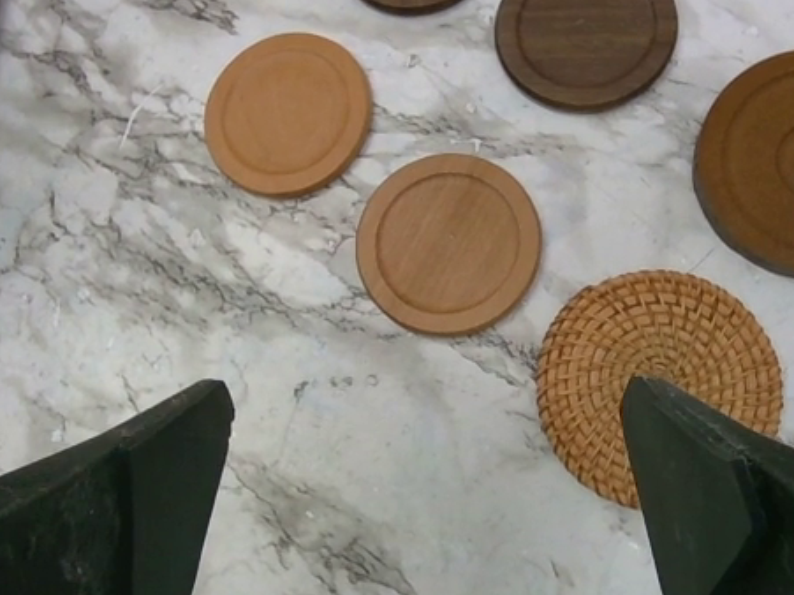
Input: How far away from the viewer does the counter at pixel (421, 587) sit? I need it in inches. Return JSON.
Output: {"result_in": 12.3}
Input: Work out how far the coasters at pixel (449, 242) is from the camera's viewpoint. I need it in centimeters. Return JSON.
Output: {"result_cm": 33.4}
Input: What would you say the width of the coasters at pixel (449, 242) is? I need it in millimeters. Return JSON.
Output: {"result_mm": 89}
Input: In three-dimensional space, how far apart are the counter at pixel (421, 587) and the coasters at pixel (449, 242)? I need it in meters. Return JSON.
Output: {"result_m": 0.160}
